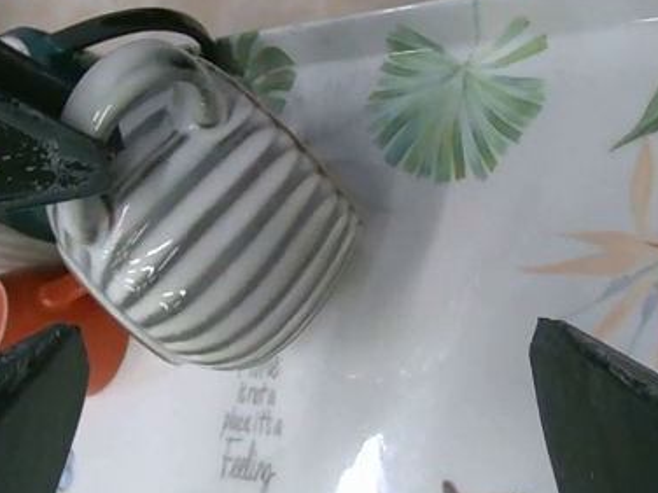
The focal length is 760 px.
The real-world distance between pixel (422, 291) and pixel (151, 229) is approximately 0.107 m.
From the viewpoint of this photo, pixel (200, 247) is 0.205 m away.
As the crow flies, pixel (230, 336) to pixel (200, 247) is 0.031 m.
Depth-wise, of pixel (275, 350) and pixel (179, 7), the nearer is pixel (275, 350).
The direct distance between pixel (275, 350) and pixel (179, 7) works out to 0.226 m.
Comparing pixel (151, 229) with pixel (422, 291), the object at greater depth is pixel (422, 291).
